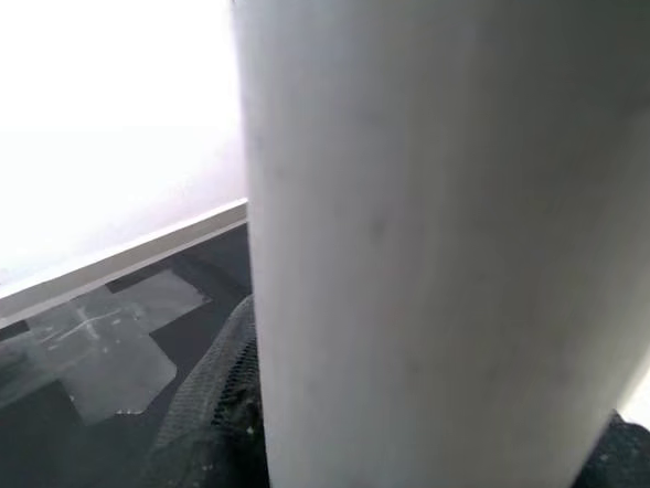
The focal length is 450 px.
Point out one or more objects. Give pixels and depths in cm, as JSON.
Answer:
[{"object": "leg", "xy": [423, 239], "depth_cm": 4.3}]

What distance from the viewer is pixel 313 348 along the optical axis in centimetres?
5.3

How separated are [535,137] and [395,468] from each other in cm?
4.5

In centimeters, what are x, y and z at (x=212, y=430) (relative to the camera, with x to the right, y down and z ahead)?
(-1.5, 2.5, 6.1)

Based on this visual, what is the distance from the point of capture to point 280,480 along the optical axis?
6.3 centimetres

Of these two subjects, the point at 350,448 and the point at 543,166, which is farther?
the point at 350,448

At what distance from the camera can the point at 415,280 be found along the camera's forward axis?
45 millimetres

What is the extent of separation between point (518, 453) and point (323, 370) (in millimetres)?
29

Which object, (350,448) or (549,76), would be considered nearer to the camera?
(549,76)

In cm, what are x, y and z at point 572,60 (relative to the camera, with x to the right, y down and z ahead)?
(2.0, -1.5, 3.5)

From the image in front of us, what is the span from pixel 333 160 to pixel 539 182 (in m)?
0.019

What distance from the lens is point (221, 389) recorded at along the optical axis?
0.206ft

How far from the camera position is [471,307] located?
46 millimetres

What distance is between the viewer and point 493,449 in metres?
0.058

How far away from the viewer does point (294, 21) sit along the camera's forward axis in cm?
3.8

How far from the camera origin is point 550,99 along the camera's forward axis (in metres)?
0.036
